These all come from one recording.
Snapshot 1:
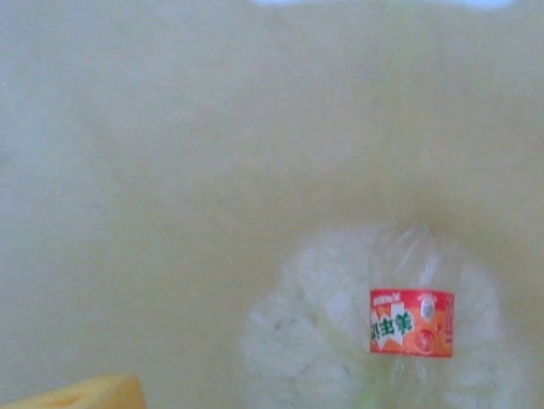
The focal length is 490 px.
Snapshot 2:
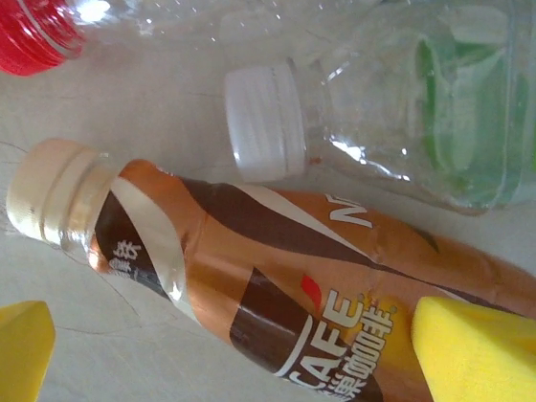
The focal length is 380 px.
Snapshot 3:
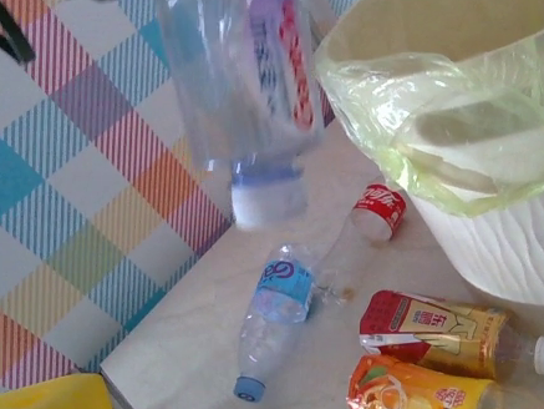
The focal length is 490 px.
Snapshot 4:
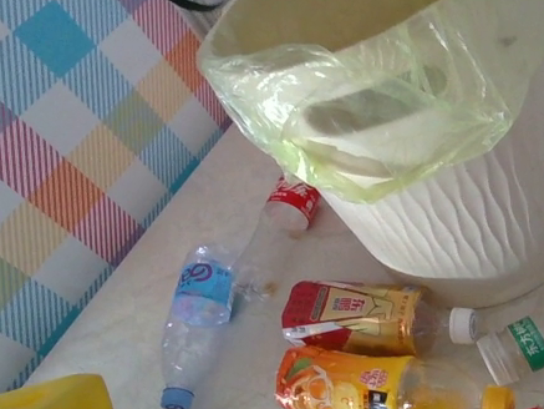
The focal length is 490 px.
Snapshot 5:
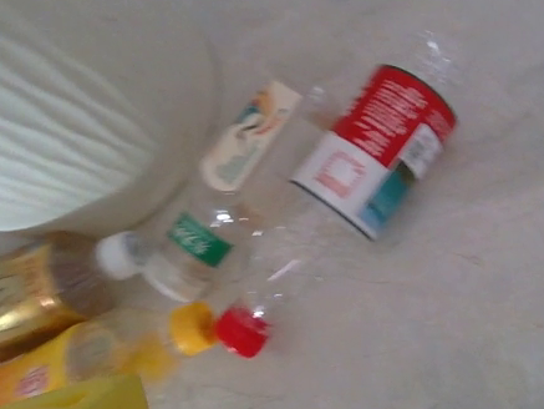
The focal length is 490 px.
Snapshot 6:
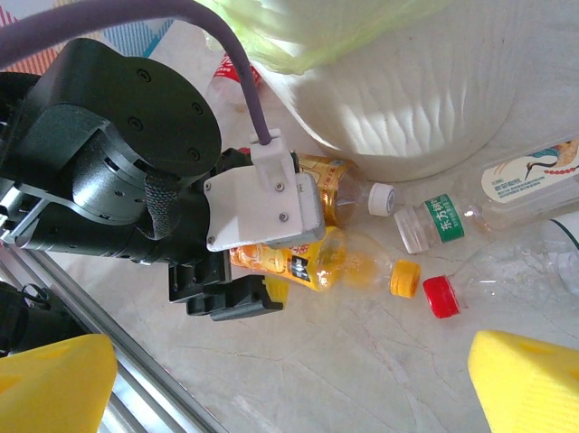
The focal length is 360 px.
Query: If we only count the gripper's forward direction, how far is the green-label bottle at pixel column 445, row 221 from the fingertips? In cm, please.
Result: 19.1
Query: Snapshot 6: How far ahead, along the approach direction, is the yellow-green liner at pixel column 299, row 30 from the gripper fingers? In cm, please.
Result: 15.5
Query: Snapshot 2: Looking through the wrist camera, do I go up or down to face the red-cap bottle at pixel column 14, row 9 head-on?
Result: up
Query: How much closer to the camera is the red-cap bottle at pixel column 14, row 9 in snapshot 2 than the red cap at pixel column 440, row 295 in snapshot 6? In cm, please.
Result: 18.2
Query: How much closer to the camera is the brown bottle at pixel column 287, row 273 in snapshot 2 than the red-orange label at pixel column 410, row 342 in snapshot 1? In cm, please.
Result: 21.7
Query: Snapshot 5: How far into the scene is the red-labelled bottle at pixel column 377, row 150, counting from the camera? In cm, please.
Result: 27.4
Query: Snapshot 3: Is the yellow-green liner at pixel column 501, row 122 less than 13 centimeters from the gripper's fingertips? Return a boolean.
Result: False
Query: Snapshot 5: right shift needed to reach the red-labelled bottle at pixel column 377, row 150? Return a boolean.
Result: True
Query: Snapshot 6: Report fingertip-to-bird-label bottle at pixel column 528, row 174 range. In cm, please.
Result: 25.6
